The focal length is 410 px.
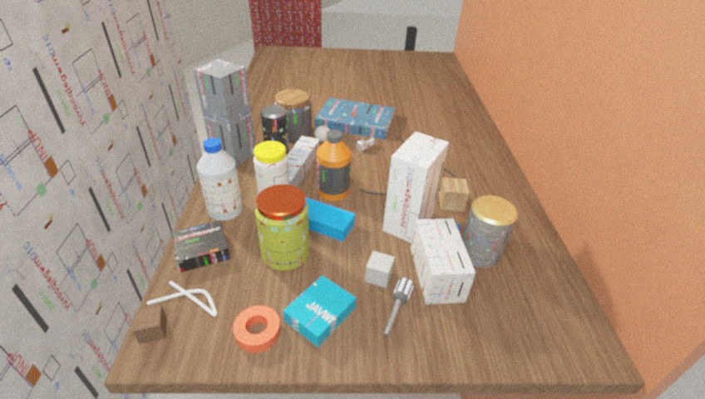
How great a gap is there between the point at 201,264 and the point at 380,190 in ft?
1.266

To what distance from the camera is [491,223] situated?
651 mm

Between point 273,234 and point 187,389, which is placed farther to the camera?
point 273,234

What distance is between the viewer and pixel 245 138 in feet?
2.999

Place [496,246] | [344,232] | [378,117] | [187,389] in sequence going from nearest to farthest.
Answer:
[187,389]
[496,246]
[344,232]
[378,117]

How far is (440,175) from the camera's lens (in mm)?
750

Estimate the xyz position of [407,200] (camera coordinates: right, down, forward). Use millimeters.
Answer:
(95, 2, 708)

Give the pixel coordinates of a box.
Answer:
[199,246]

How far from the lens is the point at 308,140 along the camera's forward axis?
0.951 meters

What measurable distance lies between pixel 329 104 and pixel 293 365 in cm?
73.6

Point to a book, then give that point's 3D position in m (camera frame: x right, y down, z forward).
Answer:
(356,118), at (0.010, -0.209, 1.063)

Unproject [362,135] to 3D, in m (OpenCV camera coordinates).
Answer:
(0.026, -0.162, 1.048)

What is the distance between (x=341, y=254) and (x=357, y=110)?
0.500m

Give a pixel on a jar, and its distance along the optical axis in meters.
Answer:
(296, 112), 0.956 meters

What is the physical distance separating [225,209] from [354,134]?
415 millimetres

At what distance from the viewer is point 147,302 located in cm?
63.0

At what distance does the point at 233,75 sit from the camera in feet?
2.668

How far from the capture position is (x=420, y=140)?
71.5cm

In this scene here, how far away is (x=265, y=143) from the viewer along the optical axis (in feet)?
2.508
